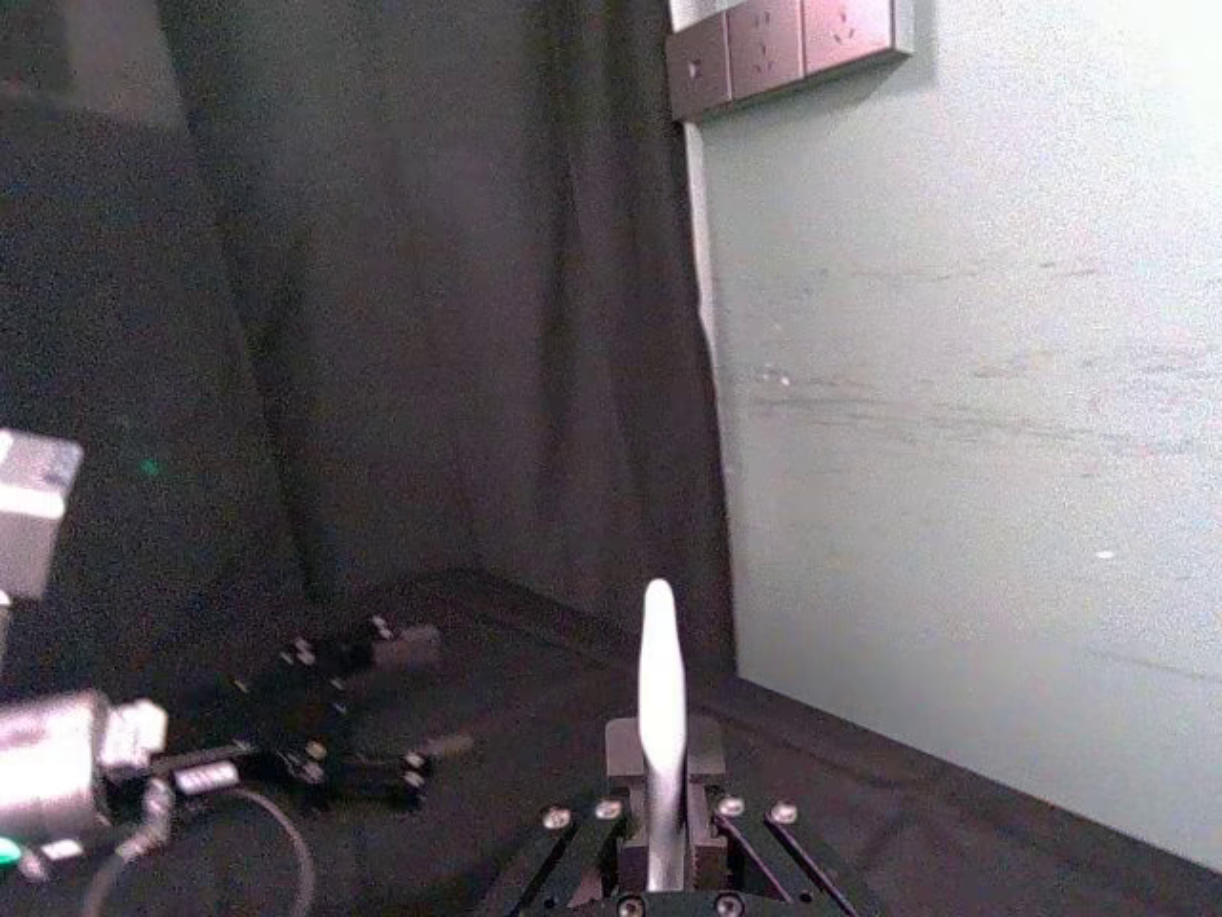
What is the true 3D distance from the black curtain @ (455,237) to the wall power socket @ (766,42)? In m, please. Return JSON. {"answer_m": 0.357}
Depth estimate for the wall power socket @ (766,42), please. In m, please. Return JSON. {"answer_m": 0.707}
